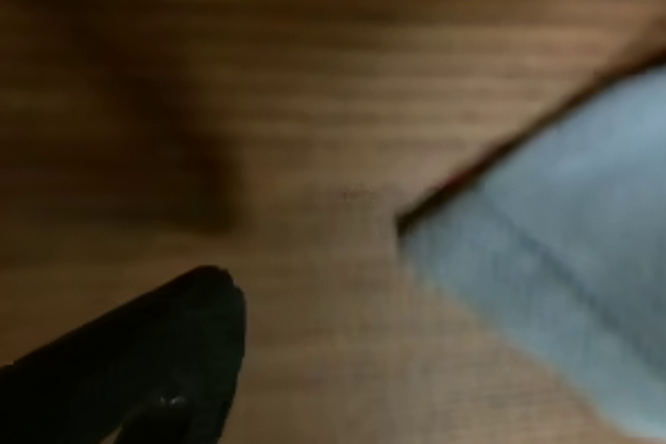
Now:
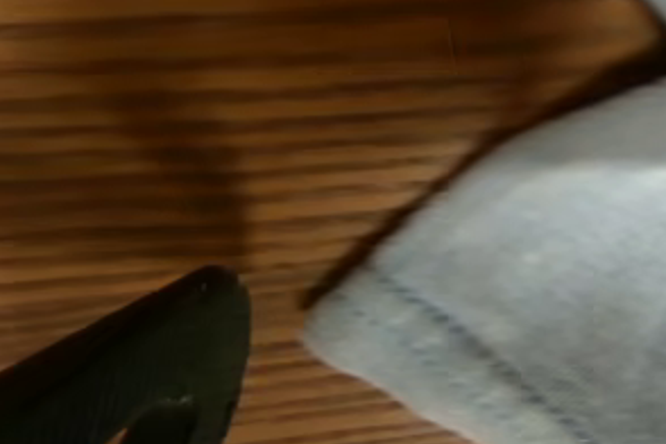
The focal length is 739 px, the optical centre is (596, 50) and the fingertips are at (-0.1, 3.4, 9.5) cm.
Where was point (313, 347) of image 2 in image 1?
[411, 264]
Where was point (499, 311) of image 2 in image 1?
[586, 243]
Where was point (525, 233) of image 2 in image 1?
[622, 174]
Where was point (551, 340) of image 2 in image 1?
[629, 273]
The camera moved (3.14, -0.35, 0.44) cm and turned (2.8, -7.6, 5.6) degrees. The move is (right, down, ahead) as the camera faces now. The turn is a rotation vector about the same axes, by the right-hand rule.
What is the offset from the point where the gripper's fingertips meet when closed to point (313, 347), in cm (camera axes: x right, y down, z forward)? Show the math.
Match in image 1: (411, 264)
Lens distortion: small
Without the rotation = (411, 264) rotated by (-2.8, 7.6, -5.6) degrees = (533, 311)
Shift in x = 533 - 313 = 220 px
Pixels from centre = 533 - 596 = -63 px
Depth = (focal length × move right - pixels from centre × move ahead) / shift = (739 × 3.14 - (-63) × 0.44) / 220 = (2320.46 - (-27.72)) / 220 = 2348.18 / 220 = 10.7 cm
Right of the camera = (x - centre x) × depth / focal length = (313 - 596) × 10.7 / 739 = -4.1 cm
Down from the camera = (y - centre y) × depth / focal length = (347 - 50) × 10.7 / 739 = 4.3 cm
From the fingertips = (right, down, depth) - fingertips = (-4.1, 4.3, 10.7) - (-0.1, 3.4, 9.5) = (-4.0, 0.9, 1.2) cm
If I closed now, would that point be between the fingertips? maybe
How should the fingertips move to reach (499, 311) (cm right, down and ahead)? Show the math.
Match in image 1: (586, 243)
Lens distortion: small
Without the rotation = (586, 243) rotated by (-2.8, 7.6, -5.6) degrees = (706, 279)
Shift in x = 706 - 499 = 207 px
Pixels from centre = 706 - 596 = 110 px
Depth = (focal length × move right - pixels from centre × move ahead) / shift = (739 × 3.14 - 110 × 0.44) / 207 = (2320.46 - 48.4) / 207 = 2272.06 / 207 = 11.0 cm
Right of the camera = (x - centre x) × depth / focal length = (499 - 596) × 11.0 / 739 = -1.4 cm
Down from the camera = (y - centre y) × depth / focal length = (311 - 50) × 11.0 / 739 = 3.9 cm
From the fingertips = (right, down, depth) - fingertips = (-1.4, 3.9, 11.0) - (-0.1, 3.4, 9.5) = (-1.3, 0.5, 1.5) cm
If I closed now, would that point be between the fingertips? maybe
